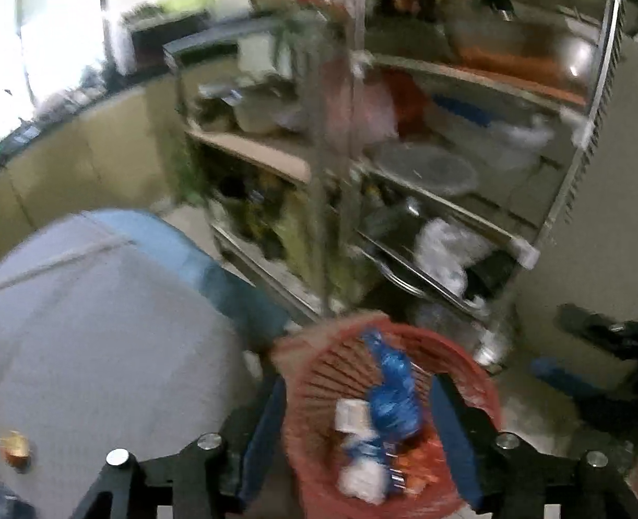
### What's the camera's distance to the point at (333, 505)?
~239 mm

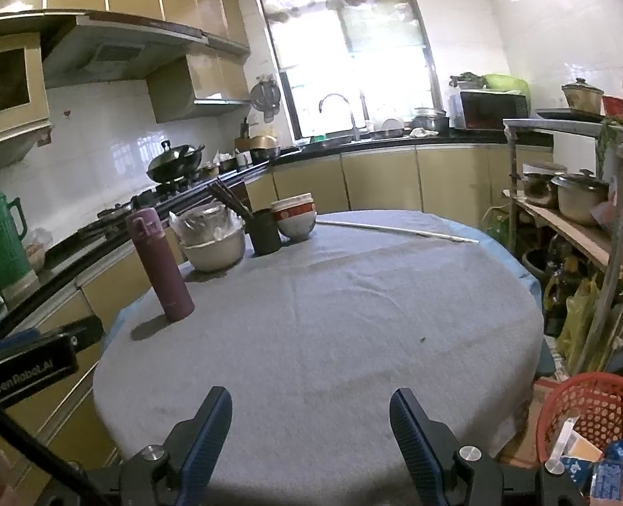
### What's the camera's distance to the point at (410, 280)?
~518 mm

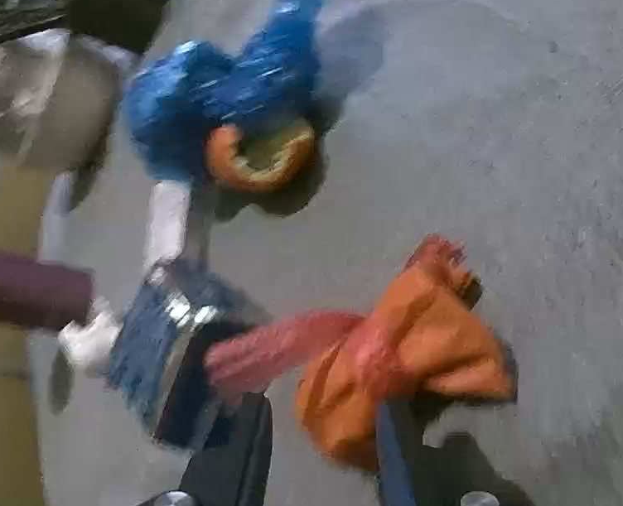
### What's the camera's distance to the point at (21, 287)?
~383 mm

